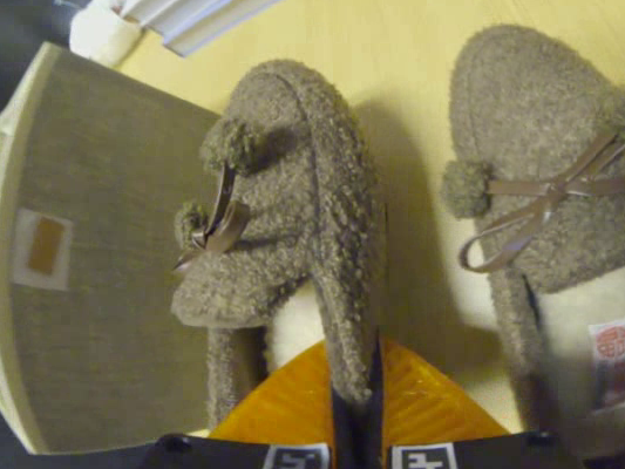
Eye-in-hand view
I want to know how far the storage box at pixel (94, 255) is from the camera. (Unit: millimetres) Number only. 178
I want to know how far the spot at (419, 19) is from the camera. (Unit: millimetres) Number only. 223
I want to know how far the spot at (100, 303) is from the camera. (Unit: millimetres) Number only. 175
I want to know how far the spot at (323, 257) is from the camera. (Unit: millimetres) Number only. 118
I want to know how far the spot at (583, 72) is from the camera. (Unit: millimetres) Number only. 106
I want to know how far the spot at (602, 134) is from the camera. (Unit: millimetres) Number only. 95
